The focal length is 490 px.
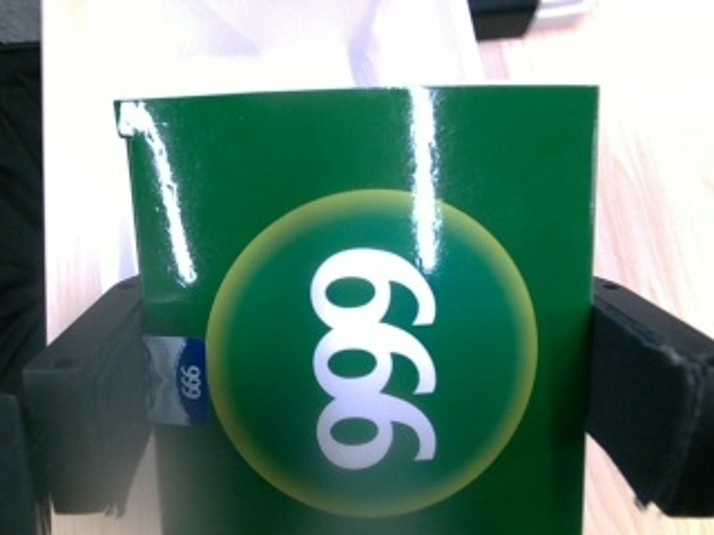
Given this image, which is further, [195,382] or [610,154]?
[610,154]

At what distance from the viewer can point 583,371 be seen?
0.085 m

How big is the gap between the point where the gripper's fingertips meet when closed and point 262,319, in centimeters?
3.7

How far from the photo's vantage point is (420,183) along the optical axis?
7.7 centimetres

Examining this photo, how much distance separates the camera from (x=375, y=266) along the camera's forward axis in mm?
78

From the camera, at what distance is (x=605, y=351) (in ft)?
0.267

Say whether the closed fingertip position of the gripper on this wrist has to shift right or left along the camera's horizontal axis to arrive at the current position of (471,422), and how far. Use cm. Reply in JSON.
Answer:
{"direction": "right", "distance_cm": 2.0}

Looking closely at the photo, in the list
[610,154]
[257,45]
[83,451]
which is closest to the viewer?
[83,451]

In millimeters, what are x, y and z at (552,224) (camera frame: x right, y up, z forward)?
(31, 7, 80)

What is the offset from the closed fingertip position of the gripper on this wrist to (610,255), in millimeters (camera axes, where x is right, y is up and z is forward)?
(179, 15, 246)

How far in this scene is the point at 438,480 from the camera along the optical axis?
3.33 inches

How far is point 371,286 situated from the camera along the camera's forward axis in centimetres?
7.9

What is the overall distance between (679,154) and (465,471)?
0.386 metres

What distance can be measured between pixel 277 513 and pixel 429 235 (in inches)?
2.18

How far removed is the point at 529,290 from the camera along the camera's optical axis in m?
0.082

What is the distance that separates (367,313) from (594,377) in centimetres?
4.0

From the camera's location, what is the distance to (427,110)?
76mm

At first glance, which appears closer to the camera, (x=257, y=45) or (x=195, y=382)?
(x=195, y=382)

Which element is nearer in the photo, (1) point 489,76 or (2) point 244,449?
(2) point 244,449

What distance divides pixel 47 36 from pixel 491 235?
403 mm

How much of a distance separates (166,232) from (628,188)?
374 mm

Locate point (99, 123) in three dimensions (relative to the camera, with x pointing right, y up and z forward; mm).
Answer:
(-185, 103, 332)

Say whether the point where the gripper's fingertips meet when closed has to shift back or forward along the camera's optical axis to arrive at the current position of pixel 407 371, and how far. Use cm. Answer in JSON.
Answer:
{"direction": "back", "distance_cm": 3.2}

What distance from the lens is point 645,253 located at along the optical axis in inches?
14.26

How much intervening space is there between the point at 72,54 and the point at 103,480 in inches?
14.85

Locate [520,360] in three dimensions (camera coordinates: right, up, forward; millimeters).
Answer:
(27, -15, 83)

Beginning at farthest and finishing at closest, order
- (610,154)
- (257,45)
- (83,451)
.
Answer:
1. (610,154)
2. (257,45)
3. (83,451)
